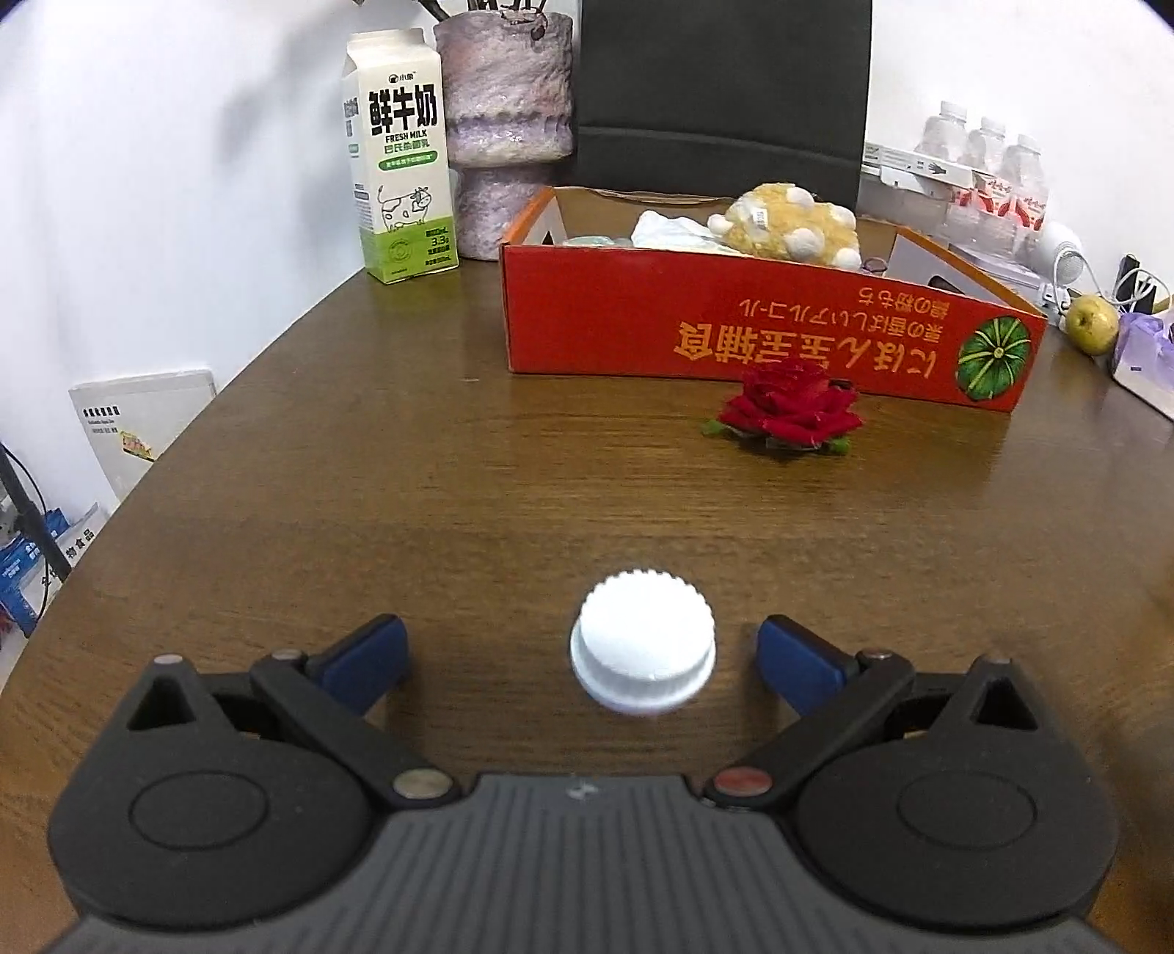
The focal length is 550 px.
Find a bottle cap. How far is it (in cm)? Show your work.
Pixel: (642, 637)
Edges: (570, 642), (715, 642)
Apparent size = 715 - 570 = 145 px
True size ≈ 3.9 cm
Distance from the camera = focal length · true size / apparent size = 550 · 3.9 / 145 = 14.8 cm
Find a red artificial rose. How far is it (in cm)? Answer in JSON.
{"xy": [789, 402], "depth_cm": 21.4}
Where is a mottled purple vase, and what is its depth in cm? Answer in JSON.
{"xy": [507, 67], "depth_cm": 34.7}
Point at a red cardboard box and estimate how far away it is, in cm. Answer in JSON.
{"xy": [580, 310], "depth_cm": 26.0}
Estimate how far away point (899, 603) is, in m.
0.165
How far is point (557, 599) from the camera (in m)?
0.171
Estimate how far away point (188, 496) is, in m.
0.210
